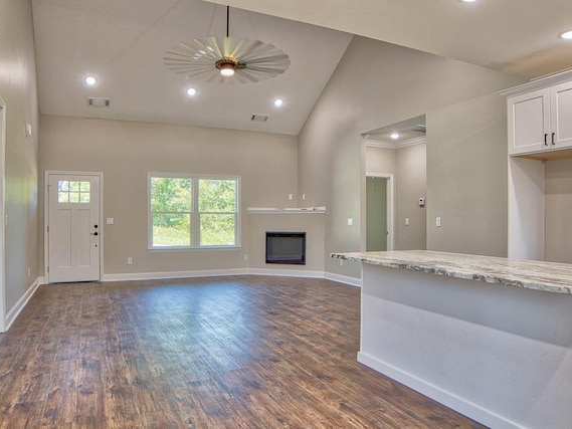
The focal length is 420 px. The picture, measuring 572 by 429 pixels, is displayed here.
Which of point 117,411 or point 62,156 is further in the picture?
point 62,156

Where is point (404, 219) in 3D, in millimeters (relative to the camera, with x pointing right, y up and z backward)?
(2382, -102, -8373)

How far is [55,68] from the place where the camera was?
6224 mm

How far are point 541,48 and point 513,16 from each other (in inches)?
27.6

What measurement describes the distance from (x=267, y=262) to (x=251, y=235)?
63 cm

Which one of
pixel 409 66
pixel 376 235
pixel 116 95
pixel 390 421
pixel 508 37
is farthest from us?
pixel 376 235

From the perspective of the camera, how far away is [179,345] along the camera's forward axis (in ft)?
12.0

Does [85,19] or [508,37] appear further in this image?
[85,19]

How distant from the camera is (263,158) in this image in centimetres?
846

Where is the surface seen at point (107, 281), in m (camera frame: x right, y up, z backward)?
(-3.14, -1.18, -7.25)

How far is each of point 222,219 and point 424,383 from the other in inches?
236

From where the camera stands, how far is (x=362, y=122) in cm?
655

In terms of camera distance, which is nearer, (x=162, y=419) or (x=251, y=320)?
(x=162, y=419)

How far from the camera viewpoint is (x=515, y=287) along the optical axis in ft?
7.04

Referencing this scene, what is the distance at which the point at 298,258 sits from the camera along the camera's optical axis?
8.07 m

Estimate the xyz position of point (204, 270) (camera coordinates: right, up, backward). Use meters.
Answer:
(-1.57, -1.09, -8.01)

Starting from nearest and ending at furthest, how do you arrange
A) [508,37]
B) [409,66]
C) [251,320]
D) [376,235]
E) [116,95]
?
[508,37]
[251,320]
[409,66]
[116,95]
[376,235]

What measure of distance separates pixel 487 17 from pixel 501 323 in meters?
2.10

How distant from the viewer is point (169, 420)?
7.53 ft

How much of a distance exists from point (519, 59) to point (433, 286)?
7.61 ft

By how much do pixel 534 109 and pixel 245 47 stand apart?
2817 mm

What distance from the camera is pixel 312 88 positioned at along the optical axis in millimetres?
7544

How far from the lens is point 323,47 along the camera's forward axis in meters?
6.76
